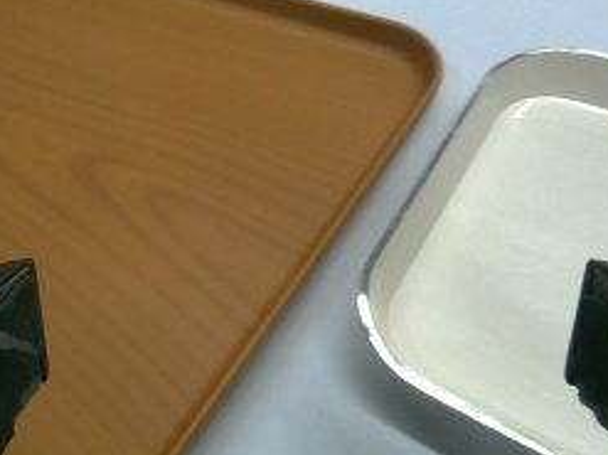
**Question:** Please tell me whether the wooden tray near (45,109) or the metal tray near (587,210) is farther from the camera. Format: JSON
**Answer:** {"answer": "wooden tray"}

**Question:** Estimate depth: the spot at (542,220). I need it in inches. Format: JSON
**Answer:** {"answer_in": 7.4}

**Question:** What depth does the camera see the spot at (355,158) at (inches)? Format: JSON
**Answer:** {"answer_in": 8.1}

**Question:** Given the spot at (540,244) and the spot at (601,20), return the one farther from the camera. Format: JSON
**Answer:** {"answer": "spot at (601,20)"}

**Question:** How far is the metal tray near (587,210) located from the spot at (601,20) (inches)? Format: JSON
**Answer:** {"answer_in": 4.4}

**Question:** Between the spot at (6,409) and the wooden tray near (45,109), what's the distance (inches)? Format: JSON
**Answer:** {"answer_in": 7.7}

